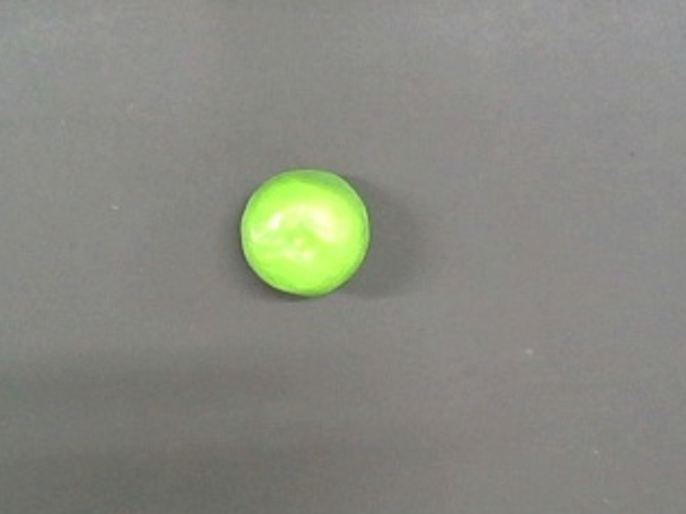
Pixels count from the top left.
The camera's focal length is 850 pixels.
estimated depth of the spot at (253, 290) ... 568 millimetres
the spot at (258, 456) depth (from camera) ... 586 millimetres
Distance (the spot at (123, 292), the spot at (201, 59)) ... 162 millimetres
